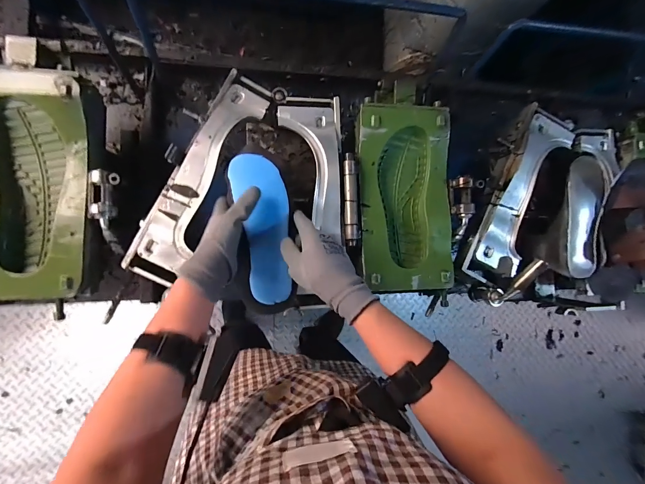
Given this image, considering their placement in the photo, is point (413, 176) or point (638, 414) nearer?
point (413, 176)

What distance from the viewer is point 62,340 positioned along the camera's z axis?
1193 millimetres

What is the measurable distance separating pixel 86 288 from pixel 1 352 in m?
1.099

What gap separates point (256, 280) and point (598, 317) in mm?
1960

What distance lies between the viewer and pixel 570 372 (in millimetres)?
1616

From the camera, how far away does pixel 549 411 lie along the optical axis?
64.26 inches

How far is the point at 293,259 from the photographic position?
441 millimetres

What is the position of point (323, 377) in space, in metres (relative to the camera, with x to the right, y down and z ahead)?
(0.002, 0.186, 0.428)

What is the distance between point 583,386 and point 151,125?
2199 mm

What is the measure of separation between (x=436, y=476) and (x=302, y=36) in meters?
1.563

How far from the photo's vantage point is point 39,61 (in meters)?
0.468

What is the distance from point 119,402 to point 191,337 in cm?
8.4

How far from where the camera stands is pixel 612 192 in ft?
1.993

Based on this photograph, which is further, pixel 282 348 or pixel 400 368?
pixel 282 348

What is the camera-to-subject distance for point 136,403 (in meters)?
0.298

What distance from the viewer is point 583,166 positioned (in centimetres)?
63.2

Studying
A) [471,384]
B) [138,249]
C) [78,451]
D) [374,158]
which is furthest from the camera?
[374,158]

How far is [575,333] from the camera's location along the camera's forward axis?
163.1 cm

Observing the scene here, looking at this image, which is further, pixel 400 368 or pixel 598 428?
pixel 598 428

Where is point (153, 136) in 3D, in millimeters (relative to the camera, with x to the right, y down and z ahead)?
(-348, -218, 641)

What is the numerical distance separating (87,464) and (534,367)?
6.130 ft

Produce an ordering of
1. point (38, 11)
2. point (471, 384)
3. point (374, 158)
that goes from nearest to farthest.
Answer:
point (471, 384)
point (374, 158)
point (38, 11)

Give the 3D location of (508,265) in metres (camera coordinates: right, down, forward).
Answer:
(0.367, 0.046, 0.615)
